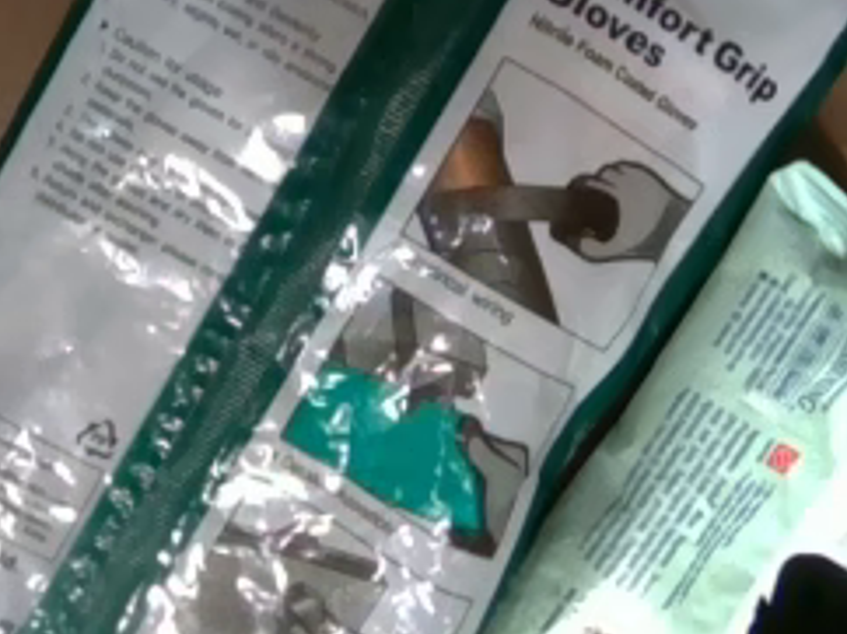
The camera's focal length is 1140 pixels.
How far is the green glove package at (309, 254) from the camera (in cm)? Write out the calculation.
Actual size ≈ 12.8 cm
Edges: (37, 89), (591, 425)
Size in pixels = √((591 − 37)² + (425 − 89)²) = 648 px
Distance = focal length × actual size ÷ size in pixels = 1140 × 12.8 ÷ 648 = 22.5 cm
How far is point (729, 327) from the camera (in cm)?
21.6
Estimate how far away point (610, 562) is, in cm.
22.0
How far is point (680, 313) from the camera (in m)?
0.22
